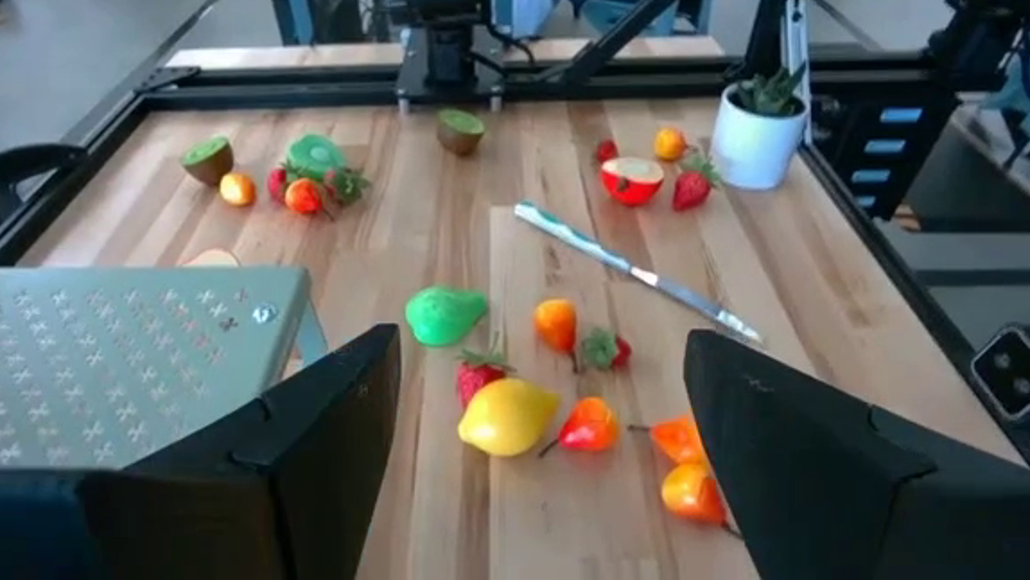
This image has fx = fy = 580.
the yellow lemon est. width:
5.0 cm
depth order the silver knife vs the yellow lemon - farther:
The silver knife
